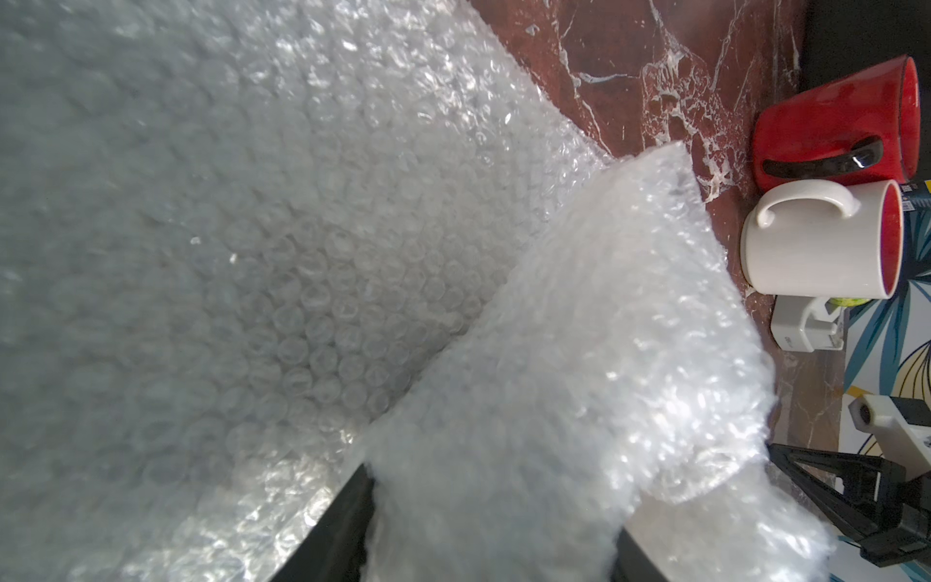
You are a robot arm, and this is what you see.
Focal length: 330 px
**To be placed on the red mug at [842, 134], does the white mug at [822, 231] have to go down or up in the frame?**
up

**Move the bubble wrap at [286, 178], not the camera: which way, horizontally, gets it centred in the image?**
right

**Name the horizontal side of the white mug at [822, 231], as seen in the picture, where the gripper is.**
left

**Say the robot moves its gripper 46 centimetres forward in the direction it's pointing. Would the fingertips end up short of where they'd be level with the red mug at [842, 134]? True or false?**
false

**To steer the gripper away from the bubble wrap at [286, 178], which vertical direction in the image is correct?**
down

**To bring the bubble wrap at [286, 178] to the red mug at [842, 134], is the motion to the right or to the left in the image?**
right

**Would a robot that picked up the bubble wrap at [286, 178] and carried it to the white mug at [822, 231] need to move it farther from the camera or closer to the camera?**
farther

